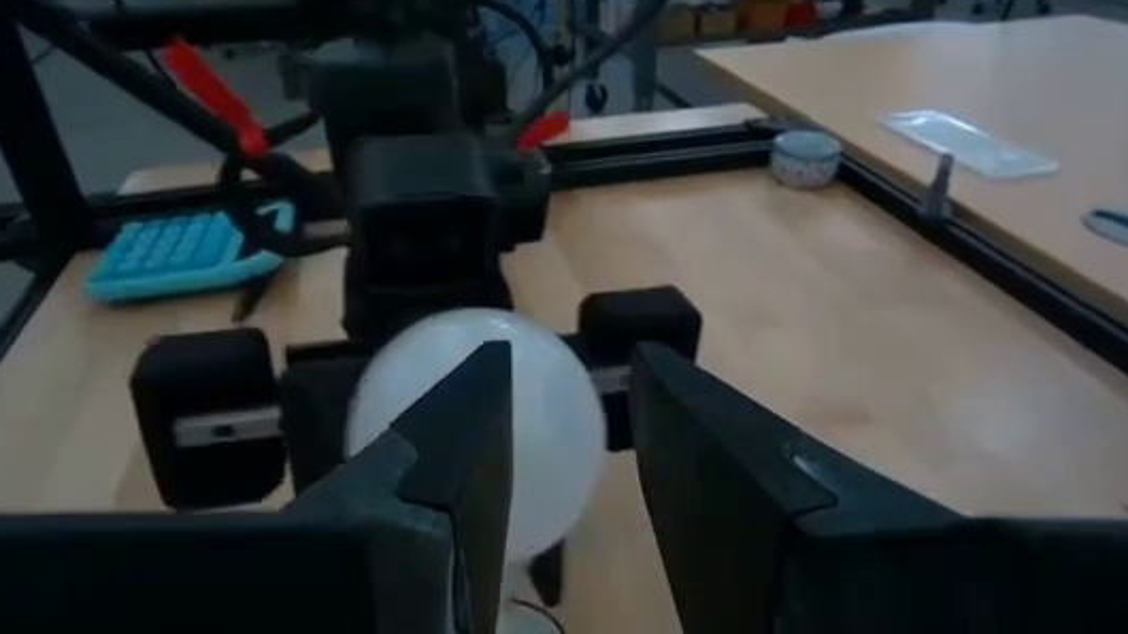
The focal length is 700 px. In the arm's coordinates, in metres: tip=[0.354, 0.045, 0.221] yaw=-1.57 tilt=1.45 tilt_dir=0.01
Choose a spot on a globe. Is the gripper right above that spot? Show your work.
Globe: at (556, 432)
Where the gripper would land: below the image
Gap right in the image ≈ -0.004 m
Gap up in the image ≈ 0.022 m
Image right, in the arm's axes = (cos(yaw), sin(yaw)) = (cos(-1.57), sin(-1.57)) = (0.001, -1.000)
Image up, in the arm's axes = (-sin(yaw), cos(yaw)) = (1.000, 0.001)
Move = gap right * image right + gap up * image up = -0.004 * (0.001, -1.000) + 0.022 * (1.000, 0.001) = (0.022, 0.004) m
New position = tip + move = (0.354, 0.045) + (0.022, 0.004) = (0.376, 0.049) m
Length of the move = sqrt(0.022^2 + 0.004^2) = 0.022 m
Lined up (within 0.02 m)? 0.022 >= 0.02, so no
